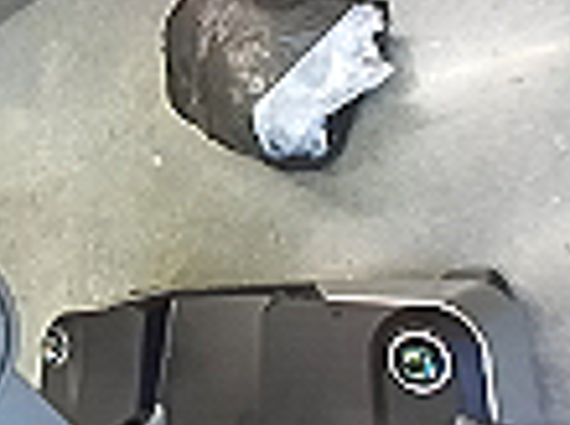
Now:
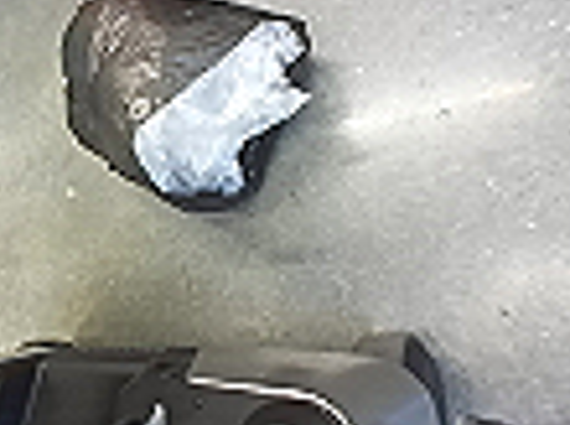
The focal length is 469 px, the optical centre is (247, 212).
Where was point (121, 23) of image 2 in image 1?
[231, 9]
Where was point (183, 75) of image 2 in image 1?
[291, 54]
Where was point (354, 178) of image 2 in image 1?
[432, 140]
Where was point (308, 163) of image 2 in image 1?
[387, 128]
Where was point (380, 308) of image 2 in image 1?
[457, 250]
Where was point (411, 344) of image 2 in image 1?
[492, 276]
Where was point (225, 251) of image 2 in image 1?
[311, 207]
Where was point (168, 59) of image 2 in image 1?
[276, 40]
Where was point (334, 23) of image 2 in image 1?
[409, 1]
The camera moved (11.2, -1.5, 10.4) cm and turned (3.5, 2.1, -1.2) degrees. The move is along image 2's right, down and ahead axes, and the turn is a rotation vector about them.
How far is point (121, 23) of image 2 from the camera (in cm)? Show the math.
Match in image 1: (231, 9)
Lens distortion: small
Without the rotation = (231, 9) rotated by (-3.5, -2.1, 1.2) degrees = (218, 41)
Shift in x = 218 − 121 = 97 px
Pixels from centre = 218 − 247 = -29 px
Depth = (focal length × move right − pixels from centre × move ahead) ÷ shift = (469 × 11.2 − (-29) × 10.4) ÷ 97 = (5252.8 − (-301.6)) ÷ 97 = 5554.4 ÷ 97 = 57.3 cm
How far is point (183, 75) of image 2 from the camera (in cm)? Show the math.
Match in image 1: (291, 54)
Lens distortion: small
Without the rotation = (291, 54) rotated by (-3.5, -2.1, 1.2) degrees = (276, 86)
Shift in x = 276 − 183 = 93 px
Pixels from centre = 276 − 247 = 29 px
Depth = (focal length × move right − pixels from centre × move ahead) ÷ shift = (469 × 11.2 − 29 × 10.4) ÷ 93 = (5252.8 − 301.6) ÷ 93 = 4951.2 ÷ 93 = 53.2 cm
